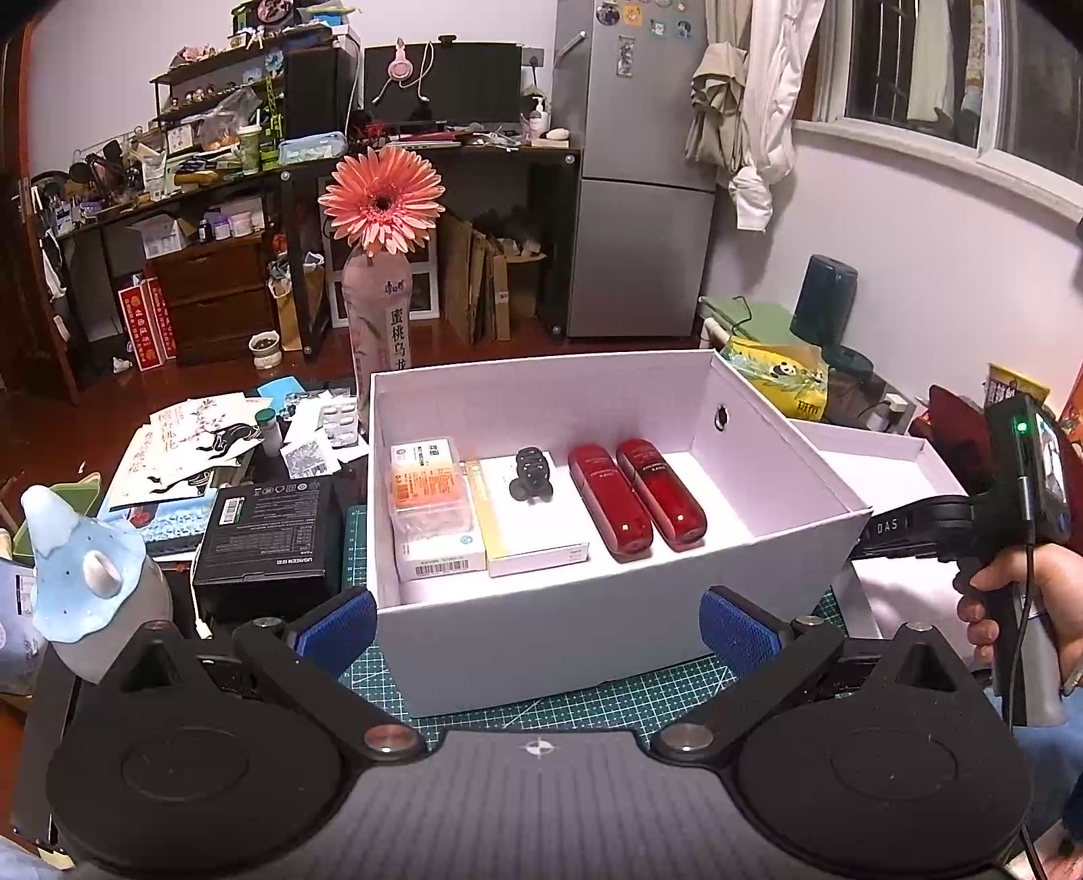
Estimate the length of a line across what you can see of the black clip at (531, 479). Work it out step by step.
Physical size ≈ 4.2 cm
Opposite edges: (531, 447), (531, 502)
Size in the image = 502 - 447 = 55 px
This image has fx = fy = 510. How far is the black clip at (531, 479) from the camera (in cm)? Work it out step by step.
Depth = focal length · physical size / size in the image = 510 · 4.2 / 55 = 38.9 cm
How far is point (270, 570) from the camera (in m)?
0.287
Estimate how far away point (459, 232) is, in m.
1.602
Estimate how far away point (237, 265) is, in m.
1.451
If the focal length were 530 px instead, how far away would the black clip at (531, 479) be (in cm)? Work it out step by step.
Depth = focal length · physical size / size in the image = 530 · 4.2 / 55 = 40.5 cm
